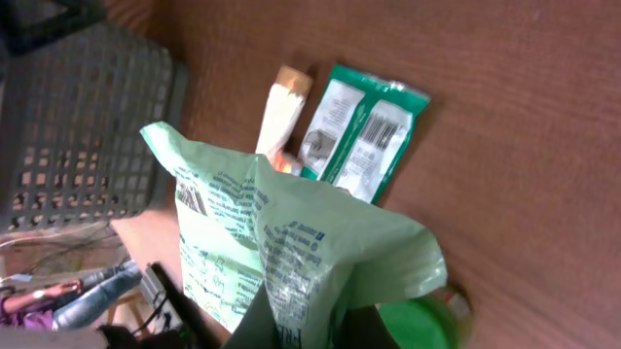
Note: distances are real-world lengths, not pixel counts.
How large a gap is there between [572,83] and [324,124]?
0.239 meters

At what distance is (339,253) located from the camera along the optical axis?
0.220 feet

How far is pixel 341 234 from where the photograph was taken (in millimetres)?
70

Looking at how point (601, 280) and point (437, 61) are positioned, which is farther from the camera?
point (437, 61)

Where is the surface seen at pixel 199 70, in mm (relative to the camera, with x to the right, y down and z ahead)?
(-221, -207, 623)

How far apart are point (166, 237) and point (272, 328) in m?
0.660

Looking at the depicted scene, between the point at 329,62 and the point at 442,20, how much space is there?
0.473 ft

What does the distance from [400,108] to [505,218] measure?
0.144m

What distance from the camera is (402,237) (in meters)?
0.070

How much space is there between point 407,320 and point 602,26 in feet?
0.904

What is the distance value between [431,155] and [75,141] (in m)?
0.535

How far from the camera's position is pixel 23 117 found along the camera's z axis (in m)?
0.438

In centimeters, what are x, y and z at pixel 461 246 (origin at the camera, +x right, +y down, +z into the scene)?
(14.3, 6.8, 29.8)

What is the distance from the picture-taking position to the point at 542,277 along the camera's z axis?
0.258m

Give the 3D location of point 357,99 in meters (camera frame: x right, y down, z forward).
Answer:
(0.054, -0.086, 0.364)

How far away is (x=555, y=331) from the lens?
25.0 cm

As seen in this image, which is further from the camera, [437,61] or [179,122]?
[179,122]

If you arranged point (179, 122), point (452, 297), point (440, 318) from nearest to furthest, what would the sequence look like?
point (440, 318) < point (452, 297) < point (179, 122)

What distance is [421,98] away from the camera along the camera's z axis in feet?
1.068

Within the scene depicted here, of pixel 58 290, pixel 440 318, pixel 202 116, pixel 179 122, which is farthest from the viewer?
pixel 58 290

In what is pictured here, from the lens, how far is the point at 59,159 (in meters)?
0.492

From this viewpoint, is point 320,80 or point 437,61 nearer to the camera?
point 437,61

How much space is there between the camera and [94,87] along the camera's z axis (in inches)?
19.65
